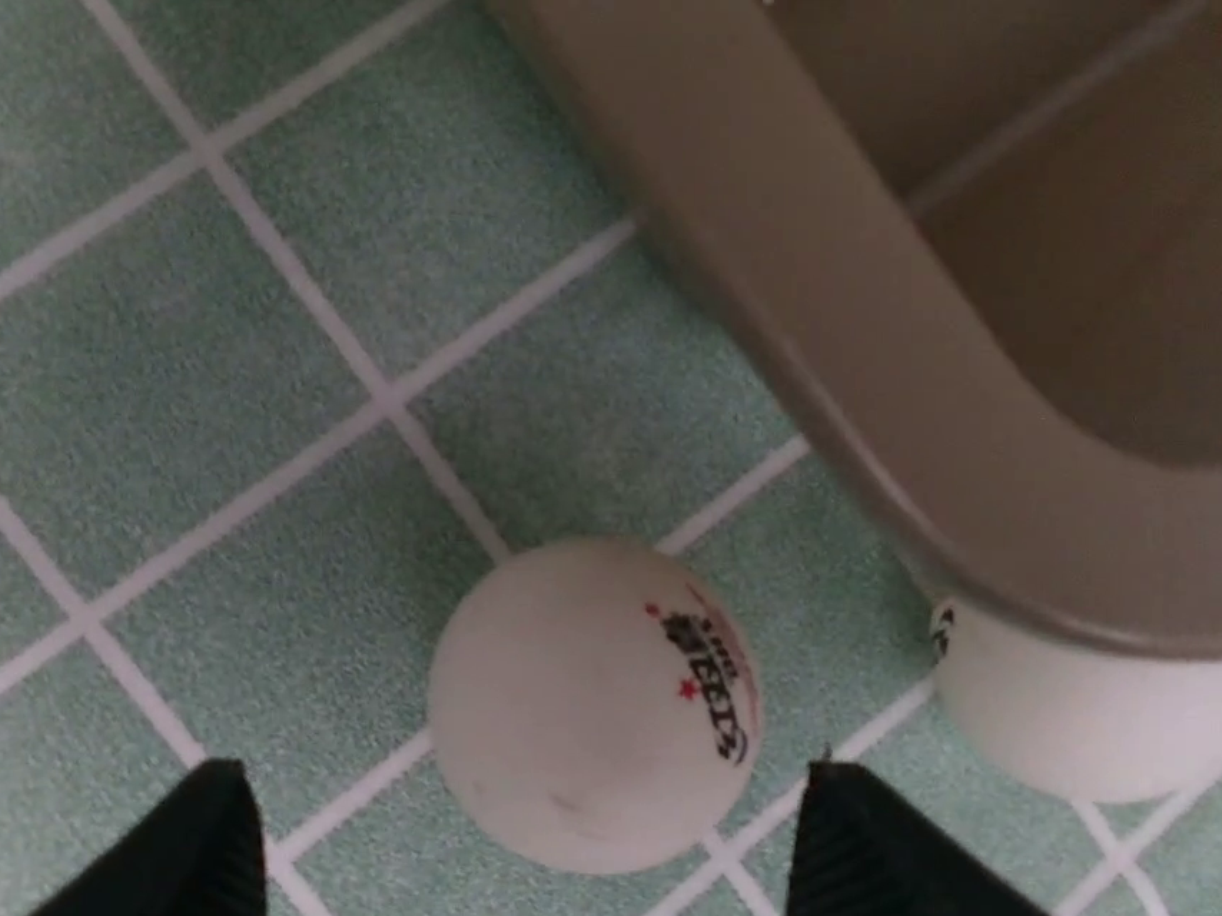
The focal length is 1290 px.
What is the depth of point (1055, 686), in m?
0.159
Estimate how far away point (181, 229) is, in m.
0.168
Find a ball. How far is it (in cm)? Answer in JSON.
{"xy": [591, 702], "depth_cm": 13.9}
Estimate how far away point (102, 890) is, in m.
0.091
